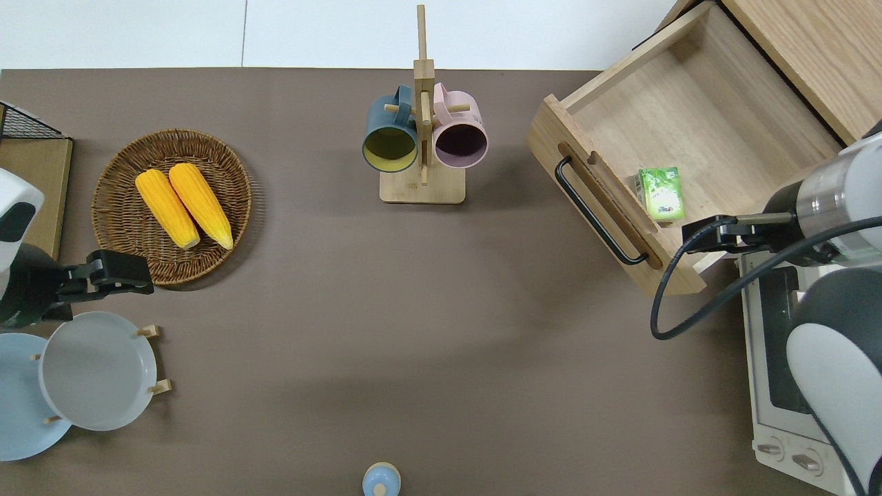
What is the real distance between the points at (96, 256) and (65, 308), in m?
0.14
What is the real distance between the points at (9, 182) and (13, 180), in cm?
0.3
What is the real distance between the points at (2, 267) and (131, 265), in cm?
11.5
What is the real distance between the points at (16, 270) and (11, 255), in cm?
2.3
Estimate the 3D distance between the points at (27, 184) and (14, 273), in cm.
7.2
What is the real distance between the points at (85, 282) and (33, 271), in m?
0.05
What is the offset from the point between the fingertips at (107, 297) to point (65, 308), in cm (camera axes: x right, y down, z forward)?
-4.1, 1.1, -0.7
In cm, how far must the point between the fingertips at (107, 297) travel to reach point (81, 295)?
8.6
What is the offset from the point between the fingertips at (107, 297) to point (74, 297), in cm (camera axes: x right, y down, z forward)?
2.8, -0.9, -8.4
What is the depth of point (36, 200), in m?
0.35
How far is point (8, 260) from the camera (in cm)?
34.9
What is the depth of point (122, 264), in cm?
44.7
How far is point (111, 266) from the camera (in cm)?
43.2
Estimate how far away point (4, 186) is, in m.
0.34
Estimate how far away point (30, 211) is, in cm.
35.4
